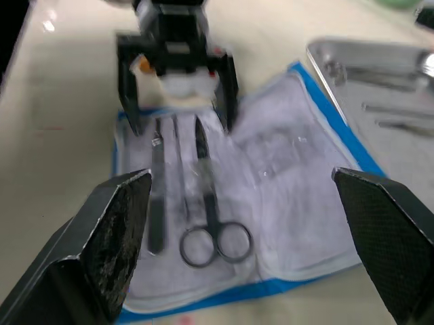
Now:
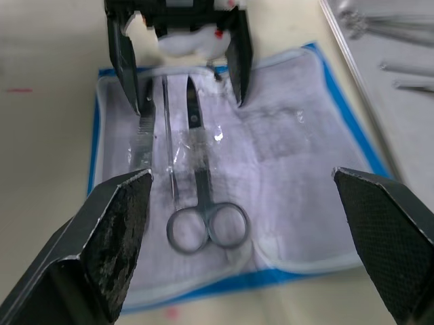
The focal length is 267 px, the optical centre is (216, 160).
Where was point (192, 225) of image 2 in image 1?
[202, 242]
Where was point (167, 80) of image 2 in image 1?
[178, 120]
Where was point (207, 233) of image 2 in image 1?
[215, 248]
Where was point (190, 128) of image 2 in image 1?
[199, 159]
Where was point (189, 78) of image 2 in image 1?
[197, 119]
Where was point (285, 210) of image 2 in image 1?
[284, 227]
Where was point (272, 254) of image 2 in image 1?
[274, 265]
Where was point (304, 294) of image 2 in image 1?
[305, 302]
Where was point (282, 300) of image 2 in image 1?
[285, 308]
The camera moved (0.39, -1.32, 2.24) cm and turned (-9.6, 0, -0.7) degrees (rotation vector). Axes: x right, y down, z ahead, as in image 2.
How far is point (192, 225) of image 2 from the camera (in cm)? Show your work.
Same point in image 1: (202, 242)
Lens distortion: small
Without the rotation = (202, 242) rotated by (9.6, 0, 0.7) degrees = (202, 195)
Parallax in y = 195 - 225 = -30 px
Pixels from centre = 195 - 160 = 35 px
Depth = (focal length * move down - pixels from centre * move ahead) / parallax = (267 * (-1.32) - 35 * 2.24) / (-30) = (-352.44 - 78.4) / (-30) = -430.84 / (-30) = 14.4 cm
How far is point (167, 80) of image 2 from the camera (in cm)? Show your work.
Same point in image 1: (178, 120)
Lens distortion: small
Without the rotation = (178, 120) rotated by (9.6, 0, 0.7) degrees = (177, 72)
Parallax in x = 177 - 167 = 10 px
Pixels from centre = 177 - 216 = -39 px
Depth = (focal length * move right - pixels from centre * move ahead) / parallax = (267 * 0.39 - (-39) * 2.24) / 10 = (104.13 - (-87.36)) / 10 = 191.49 / 10 = 19.1 cm
